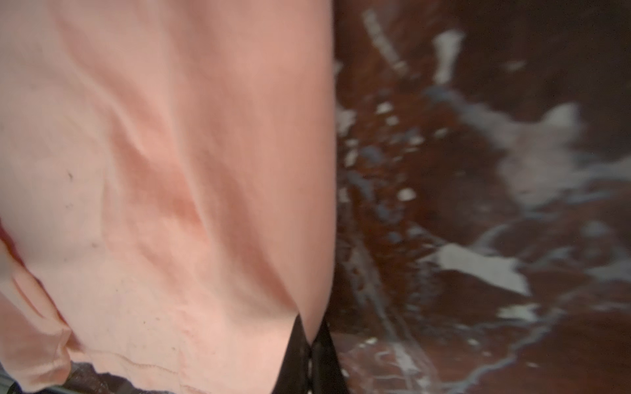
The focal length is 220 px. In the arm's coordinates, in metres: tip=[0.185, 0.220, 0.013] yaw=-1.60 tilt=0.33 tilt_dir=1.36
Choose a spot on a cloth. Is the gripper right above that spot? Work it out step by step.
Cloth: pixel (167, 105)
Going straight down, the gripper lands at: (309, 315)
Offset right in the picture ~ -0.045 m
Offset up in the picture ~ 0.081 m
Picture right, in the arm's axes = (cos(yaw), sin(yaw)) = (cos(-1.60), sin(-1.60)) = (-0.029, -1.000)
Picture up, in the arm's axes = (-sin(yaw), cos(yaw)) = (1.000, -0.029)
Move = offset right * picture right + offset up * picture up = -0.045 * (-0.029, -1.000) + 0.081 * (1.000, -0.029) = (0.082, 0.043) m
Goal = tip + move = (0.185, 0.220) + (0.082, 0.043) = (0.267, 0.263) m
Length of the move = sqrt(0.082**2 + 0.043**2) = 0.093 m
Lined up (within 0.02 m)? 0.093 >= 0.02, so no
